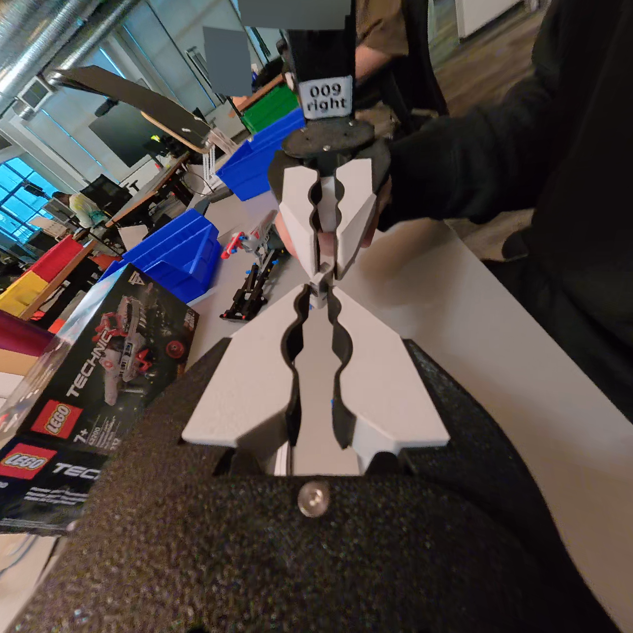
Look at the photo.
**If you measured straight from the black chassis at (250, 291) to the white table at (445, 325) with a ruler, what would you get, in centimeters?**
Approximately 28.3 cm

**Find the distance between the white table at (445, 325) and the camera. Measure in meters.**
Approximately 0.246 m

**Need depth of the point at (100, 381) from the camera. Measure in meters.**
Approximately 0.303 m

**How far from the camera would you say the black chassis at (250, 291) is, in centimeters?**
Approximately 41.4 cm

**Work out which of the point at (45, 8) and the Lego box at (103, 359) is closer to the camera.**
The Lego box at (103, 359)

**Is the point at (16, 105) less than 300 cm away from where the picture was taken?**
No

